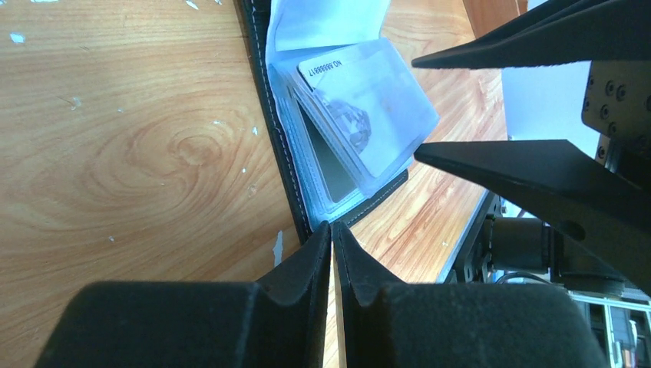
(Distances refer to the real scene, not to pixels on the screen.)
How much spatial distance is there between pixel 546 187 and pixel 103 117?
0.484 ft

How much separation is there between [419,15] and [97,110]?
0.248 meters

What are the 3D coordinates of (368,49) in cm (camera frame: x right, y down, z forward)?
(1.8, -6.8, 16.4)

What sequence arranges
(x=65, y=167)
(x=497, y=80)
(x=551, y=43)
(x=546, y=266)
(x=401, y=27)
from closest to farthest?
(x=65, y=167), (x=551, y=43), (x=401, y=27), (x=546, y=266), (x=497, y=80)

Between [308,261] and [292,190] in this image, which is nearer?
[308,261]

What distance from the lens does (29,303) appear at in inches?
2.88

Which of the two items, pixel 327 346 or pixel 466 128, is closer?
pixel 327 346

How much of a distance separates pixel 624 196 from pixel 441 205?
0.595 feet

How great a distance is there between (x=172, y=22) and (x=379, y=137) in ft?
0.292

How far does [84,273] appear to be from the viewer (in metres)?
0.081

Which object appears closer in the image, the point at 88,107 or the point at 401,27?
the point at 88,107

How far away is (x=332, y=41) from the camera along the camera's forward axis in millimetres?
153

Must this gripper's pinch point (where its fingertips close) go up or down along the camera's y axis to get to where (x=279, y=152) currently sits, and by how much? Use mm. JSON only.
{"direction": "up", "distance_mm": 33}

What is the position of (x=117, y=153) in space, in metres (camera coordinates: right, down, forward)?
(-0.057, -0.009, 0.088)

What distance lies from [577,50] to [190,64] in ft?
0.402

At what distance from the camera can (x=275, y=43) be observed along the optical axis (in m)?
0.129

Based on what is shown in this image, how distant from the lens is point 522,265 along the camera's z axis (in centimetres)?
35.6

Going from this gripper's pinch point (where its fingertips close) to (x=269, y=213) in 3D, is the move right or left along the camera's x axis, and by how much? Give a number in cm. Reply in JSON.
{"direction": "left", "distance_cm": 2.4}

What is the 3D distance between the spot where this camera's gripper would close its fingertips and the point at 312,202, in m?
0.016

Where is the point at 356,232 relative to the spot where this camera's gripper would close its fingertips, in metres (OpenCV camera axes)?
(0.015, 0.006, 0.033)

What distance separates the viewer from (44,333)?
75mm

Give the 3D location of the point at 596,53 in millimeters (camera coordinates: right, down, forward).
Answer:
(80, -41, 99)

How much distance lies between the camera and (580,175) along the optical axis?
0.128 metres

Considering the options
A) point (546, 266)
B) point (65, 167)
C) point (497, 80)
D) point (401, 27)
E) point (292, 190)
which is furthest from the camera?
point (497, 80)

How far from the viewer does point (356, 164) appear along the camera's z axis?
134 millimetres

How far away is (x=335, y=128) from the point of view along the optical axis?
0.133 metres

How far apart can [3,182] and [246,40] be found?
8.5cm
